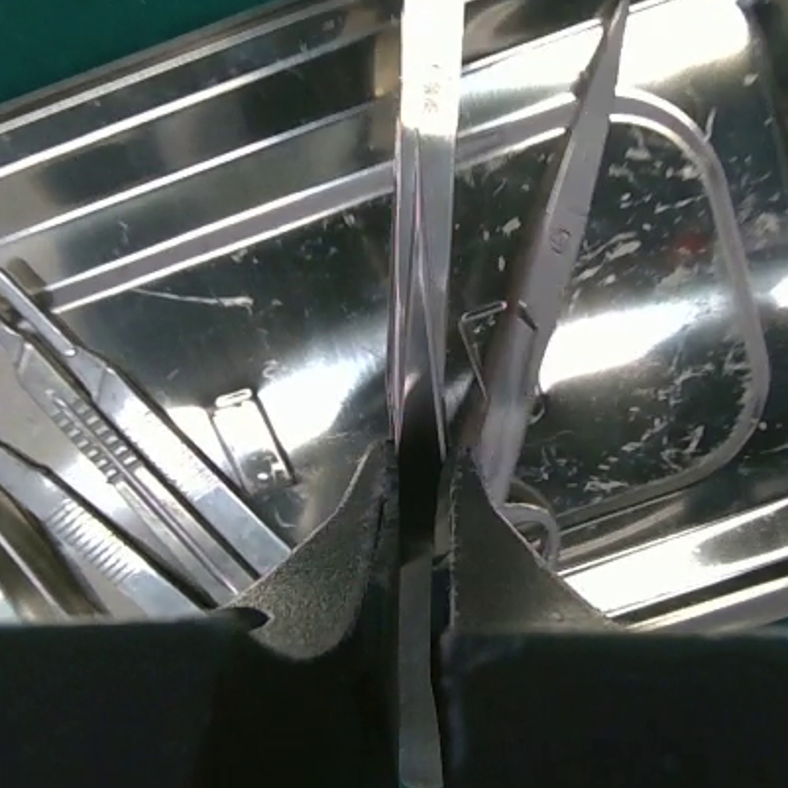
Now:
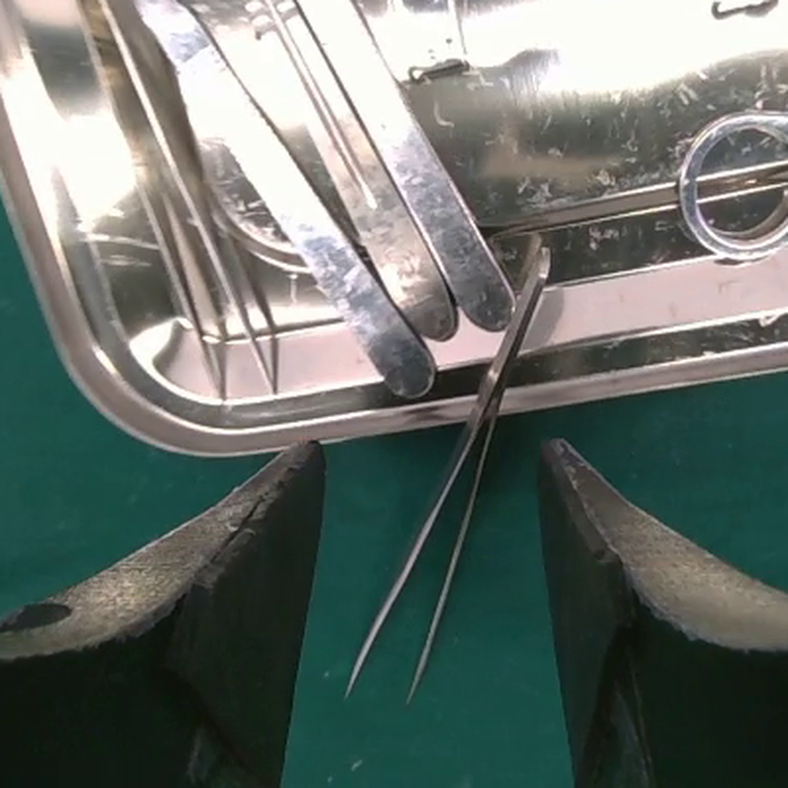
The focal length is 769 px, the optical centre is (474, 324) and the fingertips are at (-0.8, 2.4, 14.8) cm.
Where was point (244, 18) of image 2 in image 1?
[92, 472]
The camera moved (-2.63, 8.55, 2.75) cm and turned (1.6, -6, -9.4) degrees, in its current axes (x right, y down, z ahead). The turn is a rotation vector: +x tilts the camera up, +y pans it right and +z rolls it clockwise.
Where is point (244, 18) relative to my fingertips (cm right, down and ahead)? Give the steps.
Same point in image 1: (92, 472)
Lens distortion: small
Without the rotation = (92, 472) rotated by (-1.6, 6, 9.4) degrees = (166, 432)
Parallax in y = 432 - 18 = 414 px
Pixels from centre = 432 - 324 = 108 px
Depth = (focal length * move down - pixels from centre * move ahead) / parallax = (769 * 8.55 - 108 * 2.75) / 414 = (6574.95 - 297) / 414 = 6277.95 / 414 = 15.2 cm
Right of the camera = (x - centre x) * depth / focal length = (244 - 474) * 15.2 / 769 = -4.5 cm
Down from the camera = (y - centre y) * depth / focal length = (18 - 324) * 15.2 / 769 = -6.0 cm
From the fingertips = (right, down, depth) - fingertips = (-4.5, -6.0, 15.2) - (-0.8, 2.4, 14.8) = (-3.7, -8.4, 0.4) cm
Would the fingertips close on that exact spot? no
